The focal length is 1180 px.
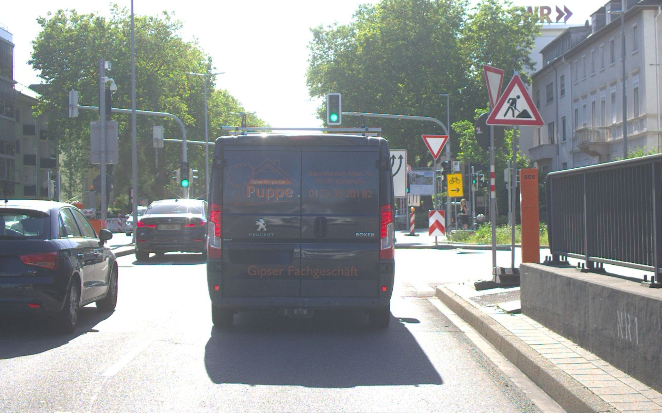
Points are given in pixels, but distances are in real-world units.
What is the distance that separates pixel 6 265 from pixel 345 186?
3.51m

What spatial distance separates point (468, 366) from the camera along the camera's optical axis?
10482 mm

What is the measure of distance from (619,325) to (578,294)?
4.88ft

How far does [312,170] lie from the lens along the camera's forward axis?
40.5 feet

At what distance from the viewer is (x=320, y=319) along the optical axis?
12.2 m

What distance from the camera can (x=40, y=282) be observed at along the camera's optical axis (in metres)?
11.7

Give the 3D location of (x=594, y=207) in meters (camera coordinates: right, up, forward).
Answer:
(2.59, -0.05, 11.51)

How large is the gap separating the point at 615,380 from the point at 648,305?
69cm

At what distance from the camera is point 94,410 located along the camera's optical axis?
27.7ft

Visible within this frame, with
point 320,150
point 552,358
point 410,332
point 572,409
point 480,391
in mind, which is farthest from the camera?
point 410,332

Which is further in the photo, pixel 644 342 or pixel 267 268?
pixel 267 268

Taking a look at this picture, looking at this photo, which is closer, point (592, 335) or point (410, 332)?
point (592, 335)

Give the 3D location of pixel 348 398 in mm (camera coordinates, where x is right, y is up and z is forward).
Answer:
(148, -1463, 8834)

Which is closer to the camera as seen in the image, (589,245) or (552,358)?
(552,358)

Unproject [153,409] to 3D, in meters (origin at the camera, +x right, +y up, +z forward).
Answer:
(-1.25, -1.47, 8.44)

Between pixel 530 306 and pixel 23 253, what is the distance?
18.7ft

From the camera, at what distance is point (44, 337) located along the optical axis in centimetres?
1237

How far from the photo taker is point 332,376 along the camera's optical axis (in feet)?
32.7

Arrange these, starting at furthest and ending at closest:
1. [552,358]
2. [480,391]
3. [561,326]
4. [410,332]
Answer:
[410,332], [561,326], [552,358], [480,391]

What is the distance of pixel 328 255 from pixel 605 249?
9.33ft

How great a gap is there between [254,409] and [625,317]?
9.52 feet

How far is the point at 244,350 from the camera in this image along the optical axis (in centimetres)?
1160

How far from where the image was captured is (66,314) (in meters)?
12.0
